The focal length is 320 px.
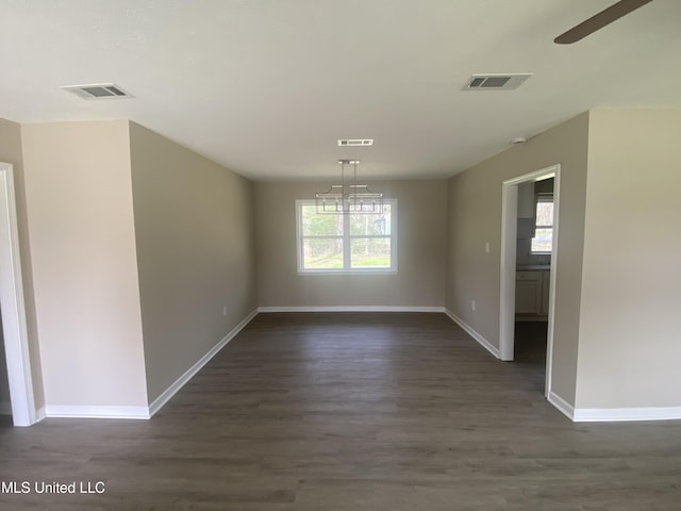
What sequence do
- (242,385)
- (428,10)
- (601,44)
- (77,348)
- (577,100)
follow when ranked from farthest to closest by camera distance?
1. (242,385)
2. (77,348)
3. (577,100)
4. (601,44)
5. (428,10)

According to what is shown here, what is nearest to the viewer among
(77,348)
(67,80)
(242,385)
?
(67,80)

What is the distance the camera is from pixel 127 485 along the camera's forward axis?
6.45ft

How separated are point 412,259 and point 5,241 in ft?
16.9

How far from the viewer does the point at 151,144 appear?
269cm

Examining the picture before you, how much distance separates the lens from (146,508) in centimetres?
180

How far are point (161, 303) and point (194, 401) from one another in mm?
933

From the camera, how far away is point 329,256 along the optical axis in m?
6.01

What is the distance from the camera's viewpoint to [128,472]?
208 centimetres

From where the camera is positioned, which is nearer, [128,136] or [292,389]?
[128,136]

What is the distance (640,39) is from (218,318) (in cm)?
436

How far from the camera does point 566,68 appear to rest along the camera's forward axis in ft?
5.61

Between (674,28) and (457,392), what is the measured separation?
282cm

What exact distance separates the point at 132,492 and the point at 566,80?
348cm

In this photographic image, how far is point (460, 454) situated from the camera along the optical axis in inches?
86.9

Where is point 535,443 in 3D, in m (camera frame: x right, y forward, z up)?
(1.39, 2.29, -1.33)

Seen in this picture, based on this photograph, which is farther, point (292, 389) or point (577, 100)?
point (292, 389)

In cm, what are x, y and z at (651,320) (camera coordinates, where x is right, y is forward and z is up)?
(237, 247, -50)

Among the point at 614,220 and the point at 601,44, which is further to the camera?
the point at 614,220

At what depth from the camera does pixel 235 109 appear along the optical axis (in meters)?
2.19

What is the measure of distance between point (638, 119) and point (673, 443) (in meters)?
2.32

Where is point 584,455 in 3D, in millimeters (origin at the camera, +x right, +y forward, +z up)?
(1646, 2180, -1344)

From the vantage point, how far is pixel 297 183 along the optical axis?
5.81 m
